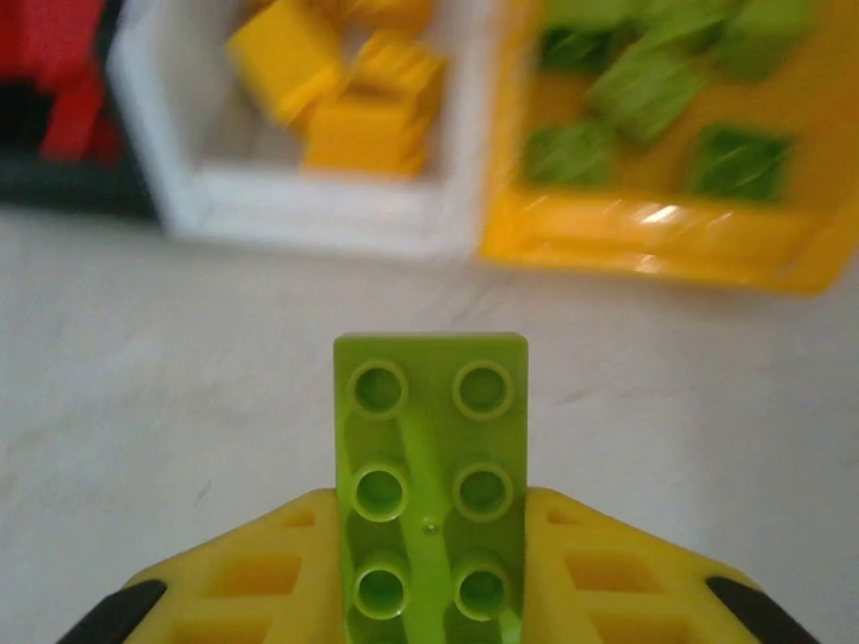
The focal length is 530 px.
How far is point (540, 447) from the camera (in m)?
0.21
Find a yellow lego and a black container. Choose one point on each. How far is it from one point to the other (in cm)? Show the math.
Yellow lego: at (392, 63), depth ≈ 20.7 cm
Black container: at (87, 187), depth ≈ 20.8 cm
Difference across the image ≈ 13.0 cm
Depth difference = 20.8 − 20.7 = 0.1 cm
Total distance = √(difference across the image² + depth difference²) = √(13.0² + 0.1²) = 13.0 cm
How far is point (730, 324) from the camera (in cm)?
20.8
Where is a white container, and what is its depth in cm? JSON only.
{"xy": [224, 177], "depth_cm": 19.2}
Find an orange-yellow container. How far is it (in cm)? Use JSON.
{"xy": [642, 227], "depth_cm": 17.3}
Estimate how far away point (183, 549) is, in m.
0.21
